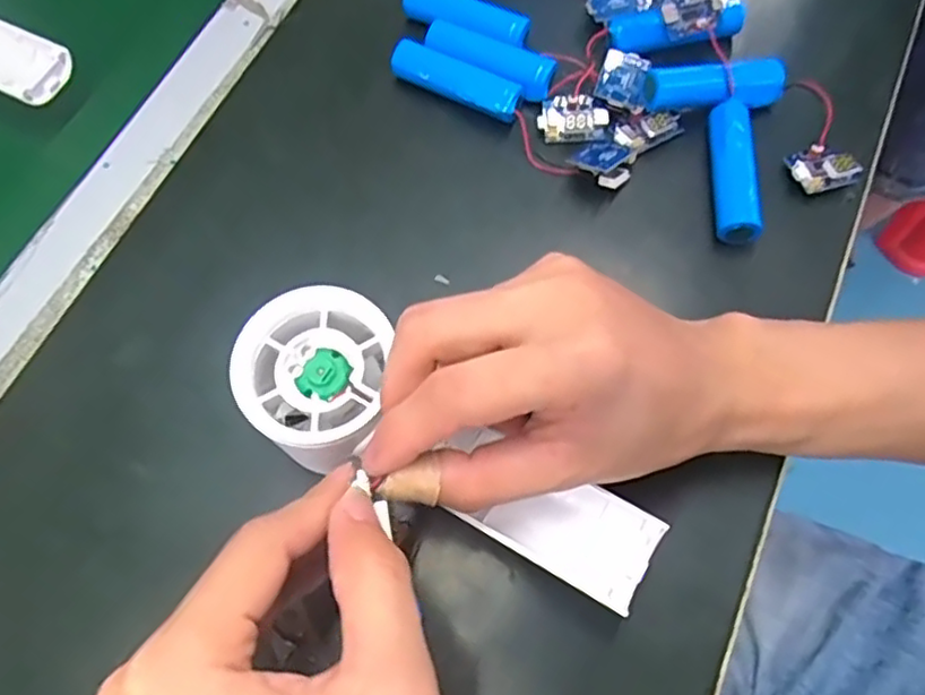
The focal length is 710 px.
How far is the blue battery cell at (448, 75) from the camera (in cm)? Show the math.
Edges: (392, 54), (517, 105)
Real size ≈ 6.7 cm
Size in pixels = √((517 − 392)² + (105 − 54)²) = 135 px
Depth = focal length × real size ÷ size in pixels = 710 × 6.7 ÷ 135 = 35.2 cm
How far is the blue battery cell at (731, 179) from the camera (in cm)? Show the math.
Edges: (728, 98), (740, 244)
Real size ≈ 6.6 cm
Size in pixels = √((740 − 728)² + (244 − 98)²) = 146 px
Depth = focal length × real size ÷ size in pixels = 710 × 6.6 ÷ 146 = 32.1 cm
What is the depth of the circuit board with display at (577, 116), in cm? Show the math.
Edges: (536, 121), (610, 118)
Real size ≈ 3.6 cm
Size in pixels = √((610 − 536)² + (121 − 118)²) = 74 px
Depth = focal length × real size ÷ size in pixels = 710 × 3.6 ÷ 74 = 34.5 cm
